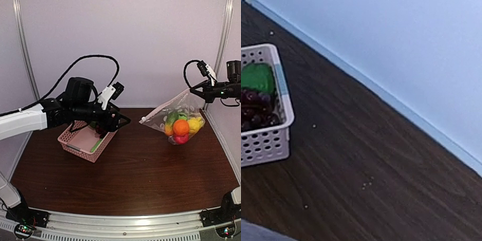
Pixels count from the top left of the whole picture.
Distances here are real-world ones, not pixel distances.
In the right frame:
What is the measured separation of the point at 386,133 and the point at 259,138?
213 mm

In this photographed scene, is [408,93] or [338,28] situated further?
[338,28]

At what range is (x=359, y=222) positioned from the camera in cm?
47.8

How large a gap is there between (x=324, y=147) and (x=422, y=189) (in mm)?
166

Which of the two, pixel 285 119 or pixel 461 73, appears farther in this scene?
pixel 461 73

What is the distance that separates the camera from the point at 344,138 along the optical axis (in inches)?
22.95

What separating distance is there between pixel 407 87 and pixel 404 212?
236 mm

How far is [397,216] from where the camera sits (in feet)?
1.61

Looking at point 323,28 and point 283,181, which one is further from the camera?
point 323,28

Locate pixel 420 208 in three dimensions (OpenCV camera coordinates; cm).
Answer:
(8.5, 12.6, 50.1)

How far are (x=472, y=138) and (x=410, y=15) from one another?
221 mm

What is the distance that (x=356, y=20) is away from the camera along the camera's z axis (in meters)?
0.65

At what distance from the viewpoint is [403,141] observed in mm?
587

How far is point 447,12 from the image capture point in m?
0.50

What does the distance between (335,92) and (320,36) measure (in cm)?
17.4

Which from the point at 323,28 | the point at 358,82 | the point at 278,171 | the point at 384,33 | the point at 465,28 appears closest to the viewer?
the point at 465,28

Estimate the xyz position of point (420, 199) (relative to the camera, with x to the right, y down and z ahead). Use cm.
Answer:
(8.7, 11.4, 51.3)

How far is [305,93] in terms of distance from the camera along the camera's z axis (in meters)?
0.65

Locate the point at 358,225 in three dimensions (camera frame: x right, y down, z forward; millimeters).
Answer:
(-3, 143, 475)

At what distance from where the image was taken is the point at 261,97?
52.9 centimetres

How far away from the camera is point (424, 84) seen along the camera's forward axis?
1.964 feet

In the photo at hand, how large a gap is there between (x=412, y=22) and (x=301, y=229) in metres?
0.36

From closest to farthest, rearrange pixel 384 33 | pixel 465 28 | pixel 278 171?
pixel 465 28, pixel 278 171, pixel 384 33
